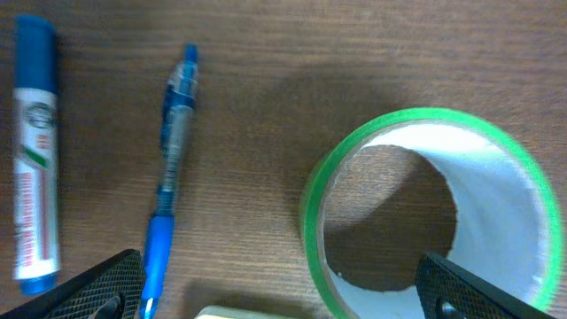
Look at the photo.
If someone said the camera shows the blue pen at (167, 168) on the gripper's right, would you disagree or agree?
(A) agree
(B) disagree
(B) disagree
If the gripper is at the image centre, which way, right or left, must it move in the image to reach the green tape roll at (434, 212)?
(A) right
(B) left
(A) right
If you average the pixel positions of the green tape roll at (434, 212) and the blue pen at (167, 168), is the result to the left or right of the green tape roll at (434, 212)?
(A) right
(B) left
(B) left
